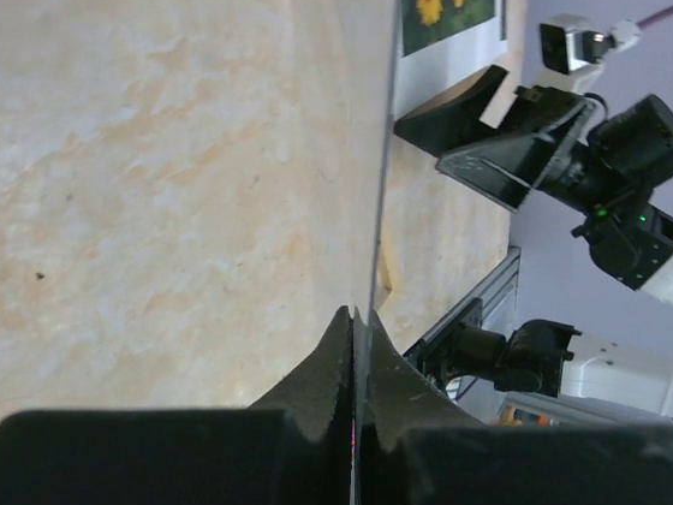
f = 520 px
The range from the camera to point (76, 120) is 23 centimeters.
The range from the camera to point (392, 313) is 53 centimeters.
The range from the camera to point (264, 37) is 32 centimeters.
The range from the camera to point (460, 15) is 55 centimeters.
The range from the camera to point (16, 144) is 22 centimeters.
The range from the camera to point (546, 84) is 46 centimeters.
